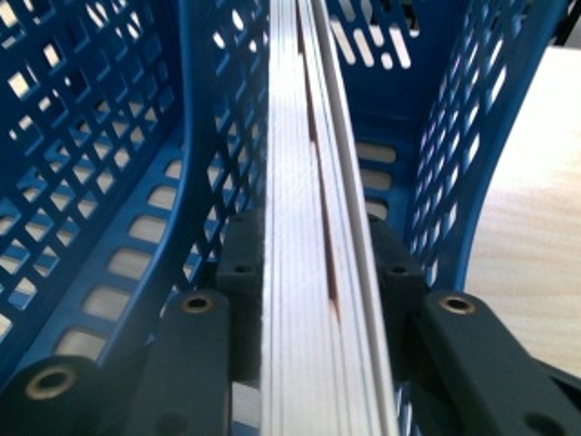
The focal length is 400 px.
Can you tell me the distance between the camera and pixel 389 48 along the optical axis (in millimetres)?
227

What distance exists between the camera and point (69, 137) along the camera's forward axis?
0.583ft

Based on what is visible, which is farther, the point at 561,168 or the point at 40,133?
the point at 561,168

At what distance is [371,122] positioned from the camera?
266 mm

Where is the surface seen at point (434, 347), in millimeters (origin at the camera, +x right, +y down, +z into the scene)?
(24, 21, 66)

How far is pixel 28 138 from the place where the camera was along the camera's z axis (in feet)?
0.512

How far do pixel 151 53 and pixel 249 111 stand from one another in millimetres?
103

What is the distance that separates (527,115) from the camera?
0.953 feet

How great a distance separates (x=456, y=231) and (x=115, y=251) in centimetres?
18.0

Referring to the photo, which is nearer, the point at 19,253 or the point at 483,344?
the point at 483,344

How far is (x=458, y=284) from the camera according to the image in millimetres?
88

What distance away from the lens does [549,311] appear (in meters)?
0.201

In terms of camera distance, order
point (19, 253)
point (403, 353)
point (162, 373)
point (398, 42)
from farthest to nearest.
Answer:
point (398, 42), point (19, 253), point (403, 353), point (162, 373)

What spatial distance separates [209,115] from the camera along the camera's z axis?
126 millimetres

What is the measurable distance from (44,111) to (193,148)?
9.0 centimetres

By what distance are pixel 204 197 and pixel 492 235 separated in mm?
172

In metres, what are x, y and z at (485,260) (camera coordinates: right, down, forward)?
(0.105, 0.023, 0.218)

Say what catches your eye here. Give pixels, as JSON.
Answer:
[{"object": "sheets", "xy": [311, 226]}]
